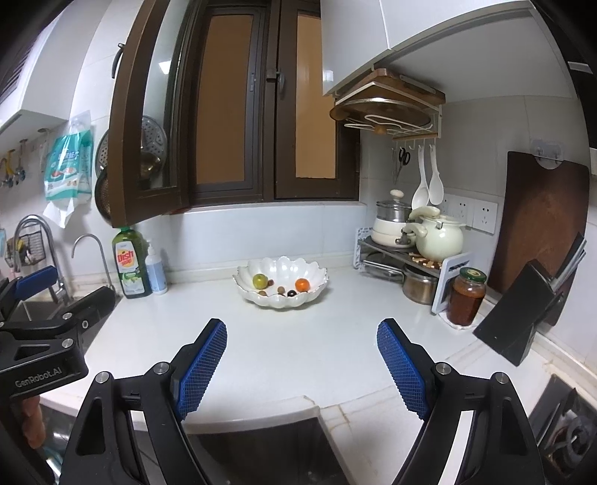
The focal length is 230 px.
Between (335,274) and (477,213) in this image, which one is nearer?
(477,213)

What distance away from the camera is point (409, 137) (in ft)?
2.160

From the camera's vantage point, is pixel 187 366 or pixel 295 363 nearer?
pixel 187 366

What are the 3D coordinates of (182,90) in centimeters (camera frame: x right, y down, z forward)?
(-39.5, -55.0, 53.3)

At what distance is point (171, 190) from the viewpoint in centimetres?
60.2

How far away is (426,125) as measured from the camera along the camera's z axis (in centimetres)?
55.1

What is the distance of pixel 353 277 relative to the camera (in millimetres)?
836

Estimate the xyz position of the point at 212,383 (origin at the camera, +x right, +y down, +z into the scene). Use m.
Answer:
(-0.166, 0.235, 0.356)

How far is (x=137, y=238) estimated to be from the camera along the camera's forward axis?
0.597 meters

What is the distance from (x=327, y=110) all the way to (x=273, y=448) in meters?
1.078

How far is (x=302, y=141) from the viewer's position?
2.673 feet

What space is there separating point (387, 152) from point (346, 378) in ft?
2.731

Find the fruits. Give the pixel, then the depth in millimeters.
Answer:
(260,280), 697 millimeters

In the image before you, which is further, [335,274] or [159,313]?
[335,274]

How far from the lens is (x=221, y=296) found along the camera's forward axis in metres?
0.680

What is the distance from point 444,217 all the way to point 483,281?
0.218m

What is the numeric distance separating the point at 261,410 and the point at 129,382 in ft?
1.049

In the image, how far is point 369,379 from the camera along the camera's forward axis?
14.85 inches
